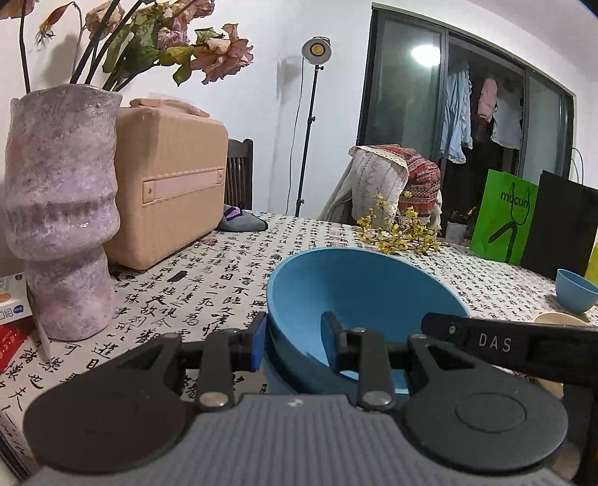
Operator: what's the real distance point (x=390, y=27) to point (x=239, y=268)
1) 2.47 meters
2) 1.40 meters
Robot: 1
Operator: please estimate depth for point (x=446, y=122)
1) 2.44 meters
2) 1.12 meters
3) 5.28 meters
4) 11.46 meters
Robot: 1
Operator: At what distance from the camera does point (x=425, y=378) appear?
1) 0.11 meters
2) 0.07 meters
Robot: 2
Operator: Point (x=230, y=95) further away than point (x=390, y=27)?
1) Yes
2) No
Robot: 2
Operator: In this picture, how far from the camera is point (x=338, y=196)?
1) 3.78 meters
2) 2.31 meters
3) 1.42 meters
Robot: 3
